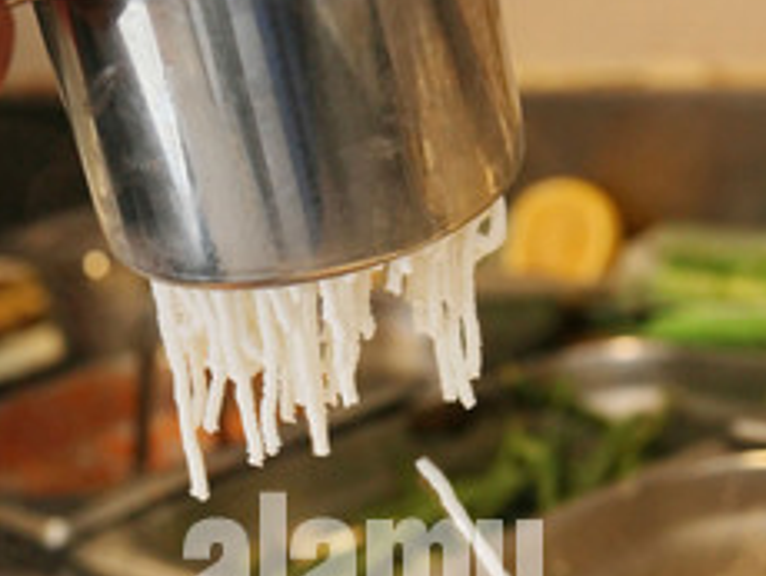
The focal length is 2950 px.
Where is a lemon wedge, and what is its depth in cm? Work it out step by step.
Location: (564, 231)
Edge pixels: (507, 241), (621, 221)
Size in the image = √((621 − 507)² + (241 − 221)²) = 116 px
Actual size ≈ 4.6 cm
Distance = focal length × actual size ÷ size in the image = 2950 × 4.6 ÷ 116 = 117.0 cm
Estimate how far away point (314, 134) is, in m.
0.51
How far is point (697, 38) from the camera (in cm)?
115.3
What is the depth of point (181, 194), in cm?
51.6
